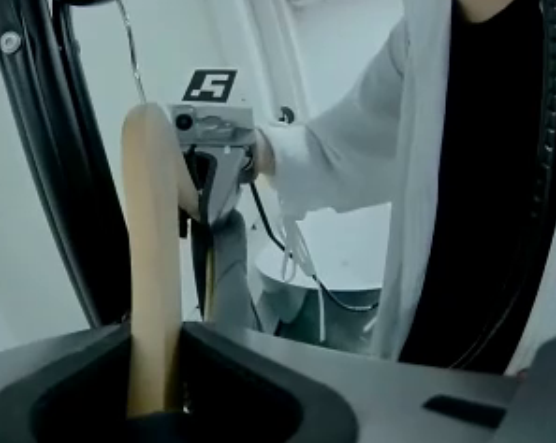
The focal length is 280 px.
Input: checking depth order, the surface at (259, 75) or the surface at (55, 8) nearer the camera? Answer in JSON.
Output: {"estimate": "surface at (55, 8)"}
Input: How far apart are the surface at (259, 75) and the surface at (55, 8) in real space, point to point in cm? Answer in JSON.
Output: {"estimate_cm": 163.4}
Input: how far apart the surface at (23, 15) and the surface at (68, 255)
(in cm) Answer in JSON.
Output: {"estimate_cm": 13.2}
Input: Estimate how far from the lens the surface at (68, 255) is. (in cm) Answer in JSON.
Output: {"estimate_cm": 12.3}
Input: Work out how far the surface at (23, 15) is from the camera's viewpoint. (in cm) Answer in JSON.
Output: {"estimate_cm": 7.5}
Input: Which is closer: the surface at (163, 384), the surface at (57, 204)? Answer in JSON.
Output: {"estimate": "surface at (163, 384)"}
